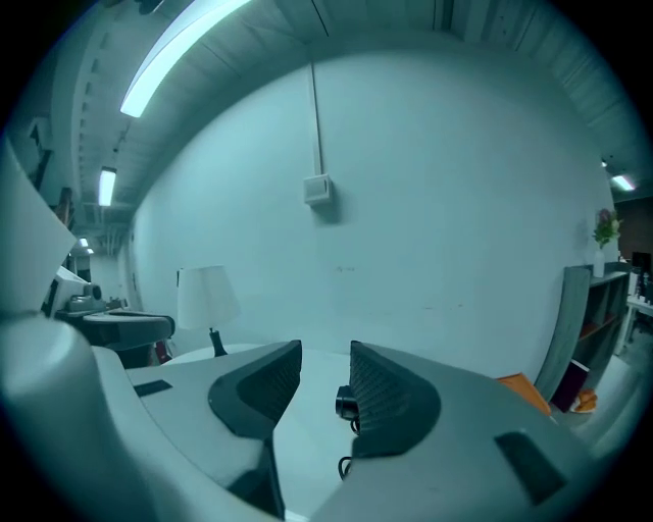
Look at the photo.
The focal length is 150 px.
I'd like to know how much farther the point at (293, 168) is than the point at (396, 329) from where the camera is. [cm] Answer in a sentence. How much farther the point at (293, 168) is than the point at (396, 329) from the camera: 7.2 cm.
Tell me how far into the scene the point at (278, 186) sits, measured from the camera. [cm] Answer in a sentence. In this image, the depth of the point at (278, 186) is roughly 56.1 cm.
Of the two, the point at (327, 362) and the point at (431, 199), which is closest to the camera? Answer in a sentence. From the camera's viewpoint, the closer of the point at (327, 362) and the point at (431, 199) is the point at (431, 199).
i need the depth for the point at (357, 157)
[cm] Use a full sentence. The distance between the camera and the point at (357, 157) comes out to 46.2 cm.
Find the real distance, not the image one, between the point at (357, 157) and the point at (293, 168). [cm] Answer in a sentence. The direct distance between the point at (357, 157) and the point at (293, 168) works out to 24.6 cm.
